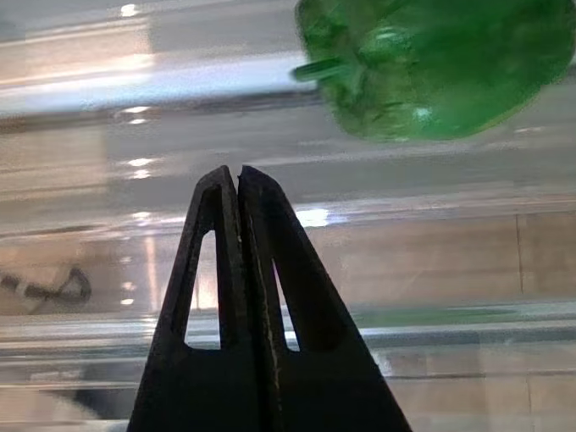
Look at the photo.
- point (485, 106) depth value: 19 cm
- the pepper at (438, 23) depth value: 17 cm
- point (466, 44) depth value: 18 cm
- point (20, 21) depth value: 25 cm
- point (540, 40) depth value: 18 cm
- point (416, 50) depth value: 17 cm
